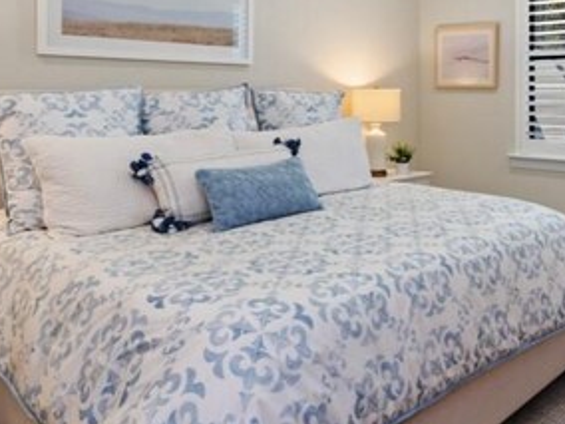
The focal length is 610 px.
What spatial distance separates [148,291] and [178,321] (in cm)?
21

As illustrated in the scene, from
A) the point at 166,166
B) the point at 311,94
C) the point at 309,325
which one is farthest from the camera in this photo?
the point at 311,94

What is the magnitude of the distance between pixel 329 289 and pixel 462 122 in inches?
125

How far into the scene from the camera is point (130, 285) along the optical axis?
6.01 feet

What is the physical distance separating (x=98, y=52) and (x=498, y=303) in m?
2.29

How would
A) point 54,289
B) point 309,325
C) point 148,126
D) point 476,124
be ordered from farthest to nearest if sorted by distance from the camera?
point 476,124 → point 148,126 → point 54,289 → point 309,325

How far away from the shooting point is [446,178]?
4.67 meters

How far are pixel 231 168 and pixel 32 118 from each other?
0.84 meters

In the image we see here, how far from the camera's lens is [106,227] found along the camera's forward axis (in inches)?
97.9

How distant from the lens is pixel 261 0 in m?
3.75

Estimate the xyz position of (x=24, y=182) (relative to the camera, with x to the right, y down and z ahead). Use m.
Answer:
(-0.96, -0.14, 2.66)

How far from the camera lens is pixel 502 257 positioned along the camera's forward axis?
2.10 meters

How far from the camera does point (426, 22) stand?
4592 millimetres

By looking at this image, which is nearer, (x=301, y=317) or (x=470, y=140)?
(x=301, y=317)

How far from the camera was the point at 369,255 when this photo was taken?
1.94 meters

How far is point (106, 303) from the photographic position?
71.1 inches

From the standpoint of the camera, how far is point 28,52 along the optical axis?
3.06 meters

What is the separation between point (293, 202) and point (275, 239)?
1.37 feet

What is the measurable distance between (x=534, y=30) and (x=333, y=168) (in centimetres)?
199

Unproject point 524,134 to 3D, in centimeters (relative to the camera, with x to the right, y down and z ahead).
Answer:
(171, -54, 411)

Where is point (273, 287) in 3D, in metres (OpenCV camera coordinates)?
(-0.01, 0.19, 1.71)

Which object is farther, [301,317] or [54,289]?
[54,289]
